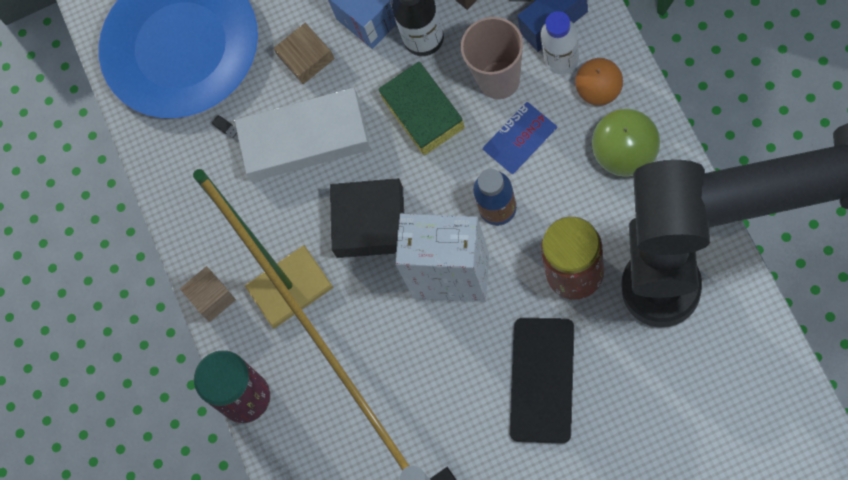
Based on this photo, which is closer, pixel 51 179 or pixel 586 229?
pixel 586 229

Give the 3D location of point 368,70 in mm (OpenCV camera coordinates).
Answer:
(-73, -222, 2047)

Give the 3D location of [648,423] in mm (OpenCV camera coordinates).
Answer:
(267, 219, 1866)

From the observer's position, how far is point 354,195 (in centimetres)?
195.9

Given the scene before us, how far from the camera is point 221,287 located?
6.363 ft

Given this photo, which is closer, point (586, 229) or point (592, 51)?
point (586, 229)

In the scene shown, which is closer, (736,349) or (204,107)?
(736,349)

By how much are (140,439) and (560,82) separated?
1.281 meters

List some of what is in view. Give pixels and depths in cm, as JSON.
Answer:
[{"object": "box", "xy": [302, 134], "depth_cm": 199.7}, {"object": "plate", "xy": [176, 53], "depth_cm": 208.6}]

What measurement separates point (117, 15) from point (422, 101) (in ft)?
1.455

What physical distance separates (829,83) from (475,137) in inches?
46.48

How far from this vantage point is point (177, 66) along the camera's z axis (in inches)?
81.91

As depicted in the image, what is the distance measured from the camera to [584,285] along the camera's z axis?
1.862 metres

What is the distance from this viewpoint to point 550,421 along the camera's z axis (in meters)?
1.874

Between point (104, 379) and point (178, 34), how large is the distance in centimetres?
105.2

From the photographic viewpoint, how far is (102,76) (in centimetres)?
209.5

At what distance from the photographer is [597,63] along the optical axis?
195.2 cm

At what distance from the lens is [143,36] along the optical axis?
2100 millimetres
